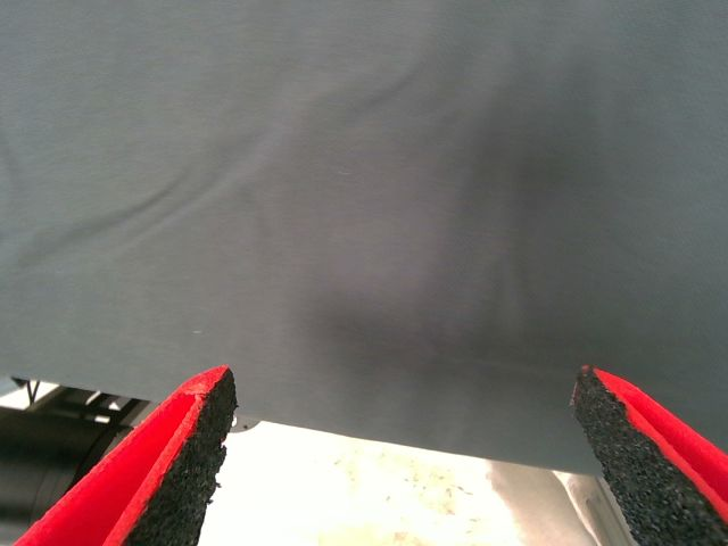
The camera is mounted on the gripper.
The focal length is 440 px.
pixel column 137, row 38 distance from viewpoint	116 mm
pixel column 638, row 126 depth estimate	123 mm
viewer distance to pixel column 211, row 207	138 mm
lens-to-pixel column 295, row 91 distance	122 mm
pixel column 249, row 24 depth from viewpoint	114 mm
